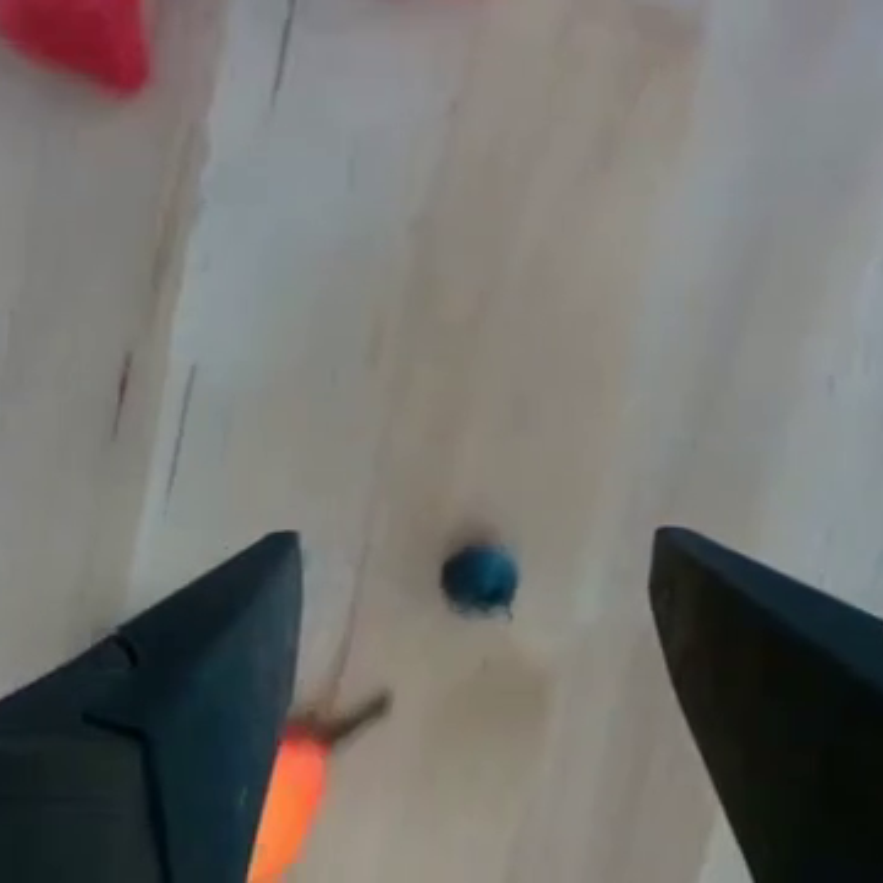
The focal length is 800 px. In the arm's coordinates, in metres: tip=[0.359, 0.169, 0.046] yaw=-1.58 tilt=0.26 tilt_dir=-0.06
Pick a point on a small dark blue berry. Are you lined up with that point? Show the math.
Small dark blue berry: at (481, 567)
Spot straight below the gripper: (466, 505)
Gap right in the image ≈ 0.003 m
Gap up in the image ≈ -0.013 m
Image right, in the arm's axes = (cos(yaw), sin(yaw)) = (cos(-1.58), sin(-1.58)) = (-0.009, -1.000)
Image up, in the arm's axes = (-sin(yaw), cos(yaw)) = (1.000, -0.009)
Move = gap right · image right + gap up · image up = 0.003 · (-0.009, -1.000) + (-0.013) · (1.000, -0.009) = (-0.013, -0.003) m
Goal = tip + move = (0.359, 0.169) + (-0.013, -0.003) = (0.346, 0.166) m
Length of the move = √((-0.013)² + (-0.003)²) = 0.013 m
Lined up (within 0.02 m)? 0.013 < 0.02, so yes
